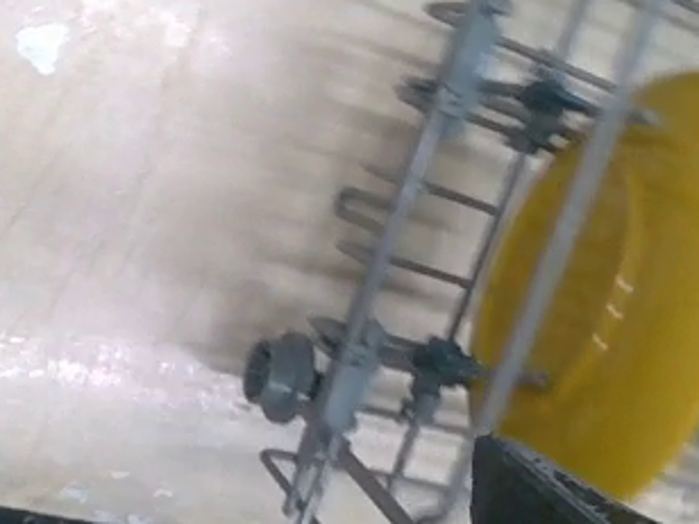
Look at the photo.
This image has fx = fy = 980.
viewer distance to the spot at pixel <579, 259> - 300 millimetres
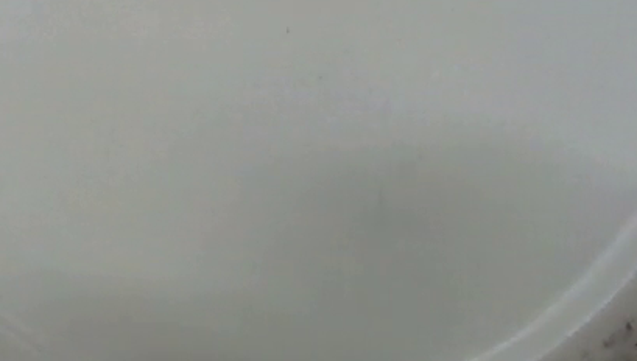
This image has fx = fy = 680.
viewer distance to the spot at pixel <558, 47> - 80 millimetres
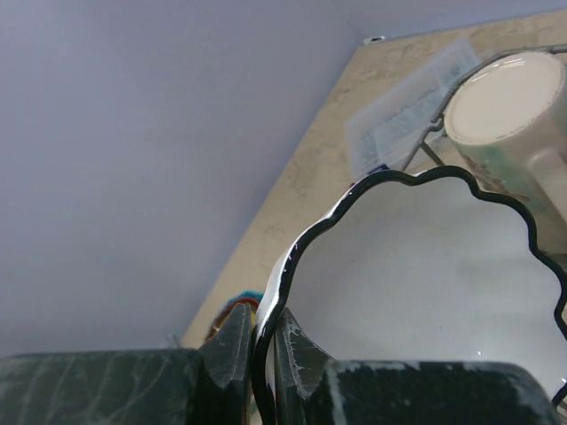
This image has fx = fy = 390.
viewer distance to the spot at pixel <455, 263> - 172 millimetres
